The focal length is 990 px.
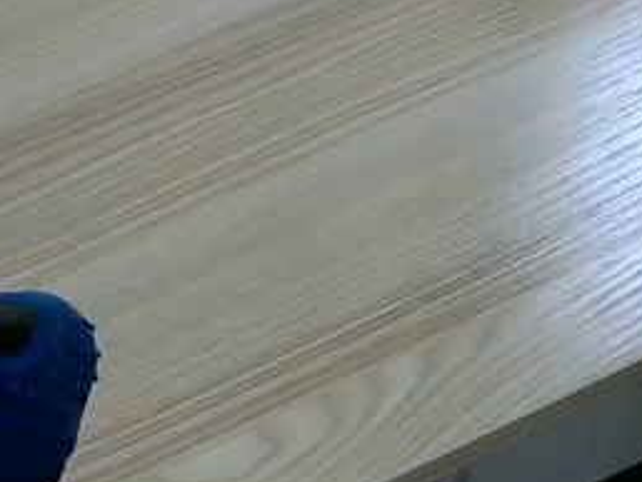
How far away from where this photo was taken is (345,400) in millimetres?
302

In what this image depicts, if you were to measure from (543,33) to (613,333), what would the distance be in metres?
0.12

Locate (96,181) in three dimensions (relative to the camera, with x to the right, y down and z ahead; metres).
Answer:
(-0.083, -0.022, 0.376)

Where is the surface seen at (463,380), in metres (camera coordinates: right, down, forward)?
(0.043, 0.043, 0.294)

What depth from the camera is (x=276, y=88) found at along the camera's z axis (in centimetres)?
37.6

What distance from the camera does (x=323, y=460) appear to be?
293 mm

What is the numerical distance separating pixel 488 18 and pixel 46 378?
0.30 metres

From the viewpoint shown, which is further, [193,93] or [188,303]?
[193,93]

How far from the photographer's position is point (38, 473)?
0.328ft

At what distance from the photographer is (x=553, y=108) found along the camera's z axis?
13.27 inches

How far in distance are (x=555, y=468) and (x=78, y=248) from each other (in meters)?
0.75

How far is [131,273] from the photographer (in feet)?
1.15

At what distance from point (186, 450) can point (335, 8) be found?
0.599 feet

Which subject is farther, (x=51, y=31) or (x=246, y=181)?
(x=51, y=31)

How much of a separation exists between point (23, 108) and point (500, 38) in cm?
19.1

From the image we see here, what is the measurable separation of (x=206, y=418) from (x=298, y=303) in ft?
0.16

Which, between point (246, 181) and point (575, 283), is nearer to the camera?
point (575, 283)

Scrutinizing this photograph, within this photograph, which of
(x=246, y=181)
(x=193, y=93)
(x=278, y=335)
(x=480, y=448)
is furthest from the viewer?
(x=193, y=93)

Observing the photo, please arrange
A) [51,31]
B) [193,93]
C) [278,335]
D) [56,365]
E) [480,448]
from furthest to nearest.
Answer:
1. [51,31]
2. [193,93]
3. [278,335]
4. [480,448]
5. [56,365]

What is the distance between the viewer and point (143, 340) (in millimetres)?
333

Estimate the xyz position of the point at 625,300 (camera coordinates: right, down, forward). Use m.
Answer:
(0.093, 0.018, 0.293)

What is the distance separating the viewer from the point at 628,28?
0.35 m

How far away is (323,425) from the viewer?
0.30m
